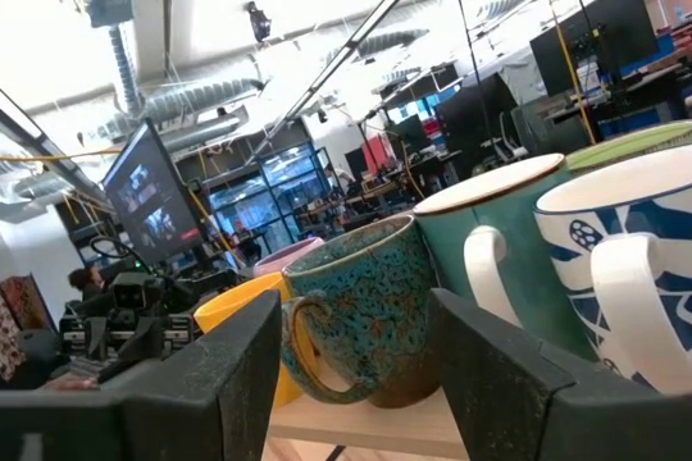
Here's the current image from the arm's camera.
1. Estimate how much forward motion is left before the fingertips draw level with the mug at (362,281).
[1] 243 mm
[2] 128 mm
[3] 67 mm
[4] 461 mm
2
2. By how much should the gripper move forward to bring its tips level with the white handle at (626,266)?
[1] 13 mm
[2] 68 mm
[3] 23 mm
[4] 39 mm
4
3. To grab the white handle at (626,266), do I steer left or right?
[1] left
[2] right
2
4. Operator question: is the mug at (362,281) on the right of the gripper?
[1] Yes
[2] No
1
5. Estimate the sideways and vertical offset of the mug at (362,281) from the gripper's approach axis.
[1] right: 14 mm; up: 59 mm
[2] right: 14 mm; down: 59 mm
2
